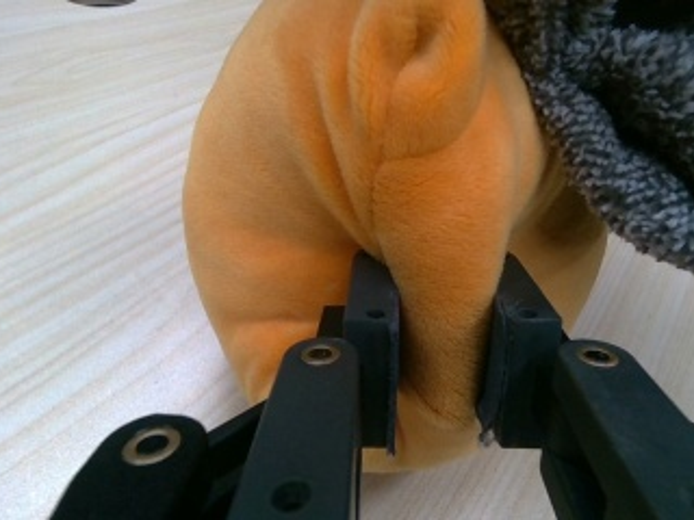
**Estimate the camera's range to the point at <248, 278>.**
102mm

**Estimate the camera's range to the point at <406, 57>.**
69mm

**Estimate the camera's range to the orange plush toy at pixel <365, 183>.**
78mm

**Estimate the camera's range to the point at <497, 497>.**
145mm

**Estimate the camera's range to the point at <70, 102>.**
251mm

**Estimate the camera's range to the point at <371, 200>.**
79mm

